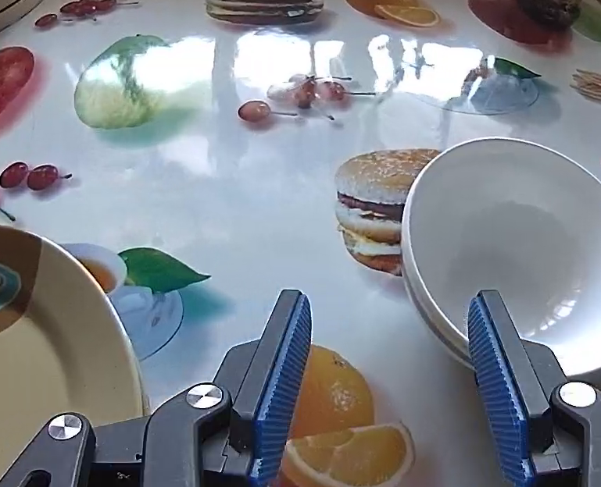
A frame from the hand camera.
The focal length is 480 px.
- Depth of the spot at pixel (352, 54) from the viewer, in centimeters?
- 31.5 centimeters
- Depth of the spot at pixel (436, 58) from the viewer, in centimeters?
- 32.1 centimeters
- Depth of the spot at pixel (267, 225) from the viewer, in centimeters?
- 24.0 centimeters
- Depth of the spot at pixel (432, 271) from the viewer, in centimeters?
- 18.9 centimeters
